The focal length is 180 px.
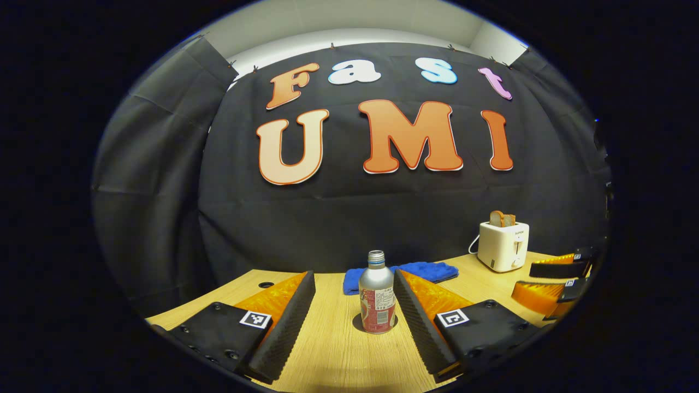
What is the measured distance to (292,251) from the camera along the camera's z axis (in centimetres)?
54.0

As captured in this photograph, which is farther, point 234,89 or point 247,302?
point 234,89

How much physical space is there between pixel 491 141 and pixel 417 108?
0.34 m

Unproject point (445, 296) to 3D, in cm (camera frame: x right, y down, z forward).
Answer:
(6.5, 7.4, 8.8)

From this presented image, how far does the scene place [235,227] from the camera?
0.53 meters

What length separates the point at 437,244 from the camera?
20.53 inches

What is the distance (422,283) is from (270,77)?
3.431 feet

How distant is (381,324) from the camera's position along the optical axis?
210mm

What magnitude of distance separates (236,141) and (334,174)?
0.45m

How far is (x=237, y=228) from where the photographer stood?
0.53 meters

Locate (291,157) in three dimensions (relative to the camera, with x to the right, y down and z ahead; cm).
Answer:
(-19.2, -16.1, 54.5)

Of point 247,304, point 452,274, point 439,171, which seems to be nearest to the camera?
point 247,304

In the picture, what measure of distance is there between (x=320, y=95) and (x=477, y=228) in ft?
2.73

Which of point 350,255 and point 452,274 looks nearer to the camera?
point 452,274

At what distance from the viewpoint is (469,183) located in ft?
1.64

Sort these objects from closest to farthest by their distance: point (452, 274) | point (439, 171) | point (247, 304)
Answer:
point (247, 304), point (452, 274), point (439, 171)

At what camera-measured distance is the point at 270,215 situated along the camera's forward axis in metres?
0.54

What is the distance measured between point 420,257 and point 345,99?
0.70 m

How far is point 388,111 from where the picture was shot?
20.61 inches

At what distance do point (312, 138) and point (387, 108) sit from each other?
0.29m

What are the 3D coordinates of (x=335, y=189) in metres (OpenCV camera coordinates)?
(-0.044, -0.038, 0.528)

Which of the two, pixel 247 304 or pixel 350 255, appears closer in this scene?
pixel 247 304

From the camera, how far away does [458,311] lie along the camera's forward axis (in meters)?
0.06
